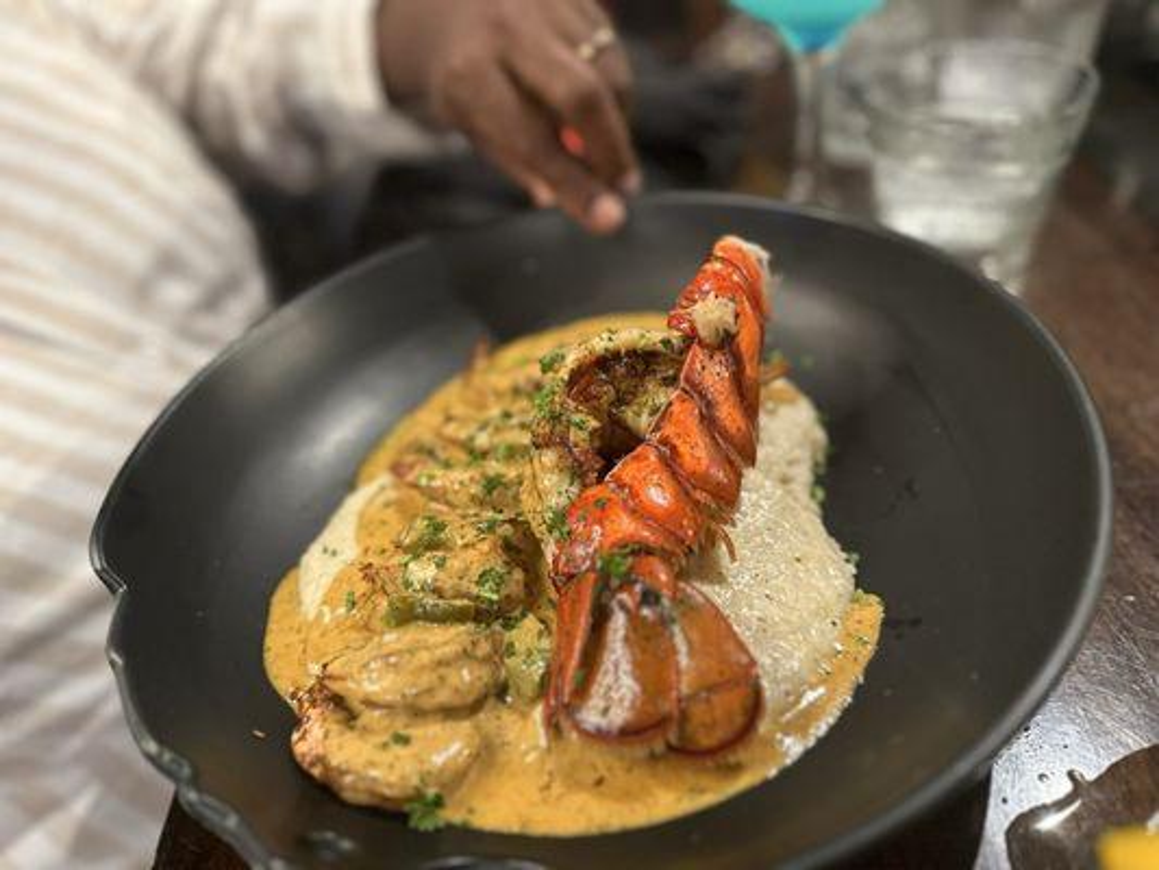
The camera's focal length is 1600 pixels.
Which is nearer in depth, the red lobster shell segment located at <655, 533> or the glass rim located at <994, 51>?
The red lobster shell segment.
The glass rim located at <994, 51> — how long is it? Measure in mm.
~87 mm.
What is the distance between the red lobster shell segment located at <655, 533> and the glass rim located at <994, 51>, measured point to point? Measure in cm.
~28.0 cm.
